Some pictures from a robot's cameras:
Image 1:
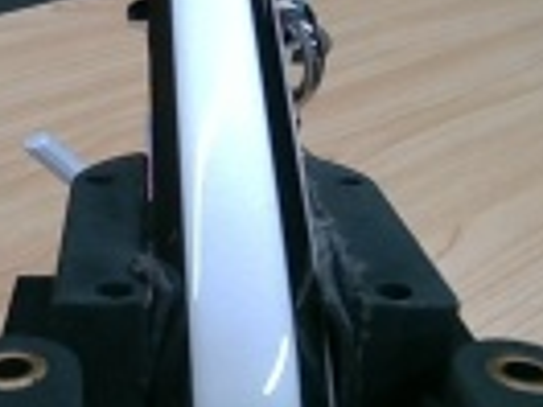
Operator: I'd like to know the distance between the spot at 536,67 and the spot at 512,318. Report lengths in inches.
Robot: 7.5
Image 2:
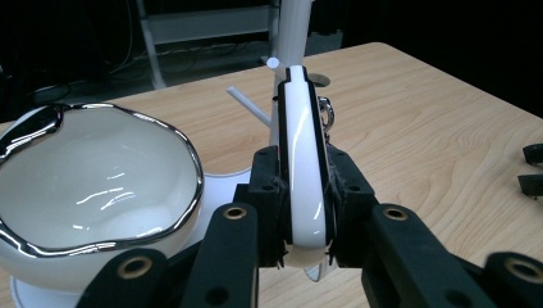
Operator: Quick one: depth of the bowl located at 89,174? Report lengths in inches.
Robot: 8.9
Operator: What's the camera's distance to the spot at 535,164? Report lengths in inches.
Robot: 13.9
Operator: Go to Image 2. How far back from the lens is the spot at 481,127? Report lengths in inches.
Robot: 16.0
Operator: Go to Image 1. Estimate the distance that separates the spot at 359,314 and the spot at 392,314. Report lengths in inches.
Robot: 0.1
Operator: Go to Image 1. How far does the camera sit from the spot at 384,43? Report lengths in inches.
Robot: 19.8
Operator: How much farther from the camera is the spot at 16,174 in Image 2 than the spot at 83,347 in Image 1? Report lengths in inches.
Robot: 3.5
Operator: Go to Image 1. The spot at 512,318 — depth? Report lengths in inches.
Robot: 14.4
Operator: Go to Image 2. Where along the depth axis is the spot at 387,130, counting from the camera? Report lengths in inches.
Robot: 15.3
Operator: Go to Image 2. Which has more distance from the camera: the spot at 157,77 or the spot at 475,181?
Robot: spot at 157,77
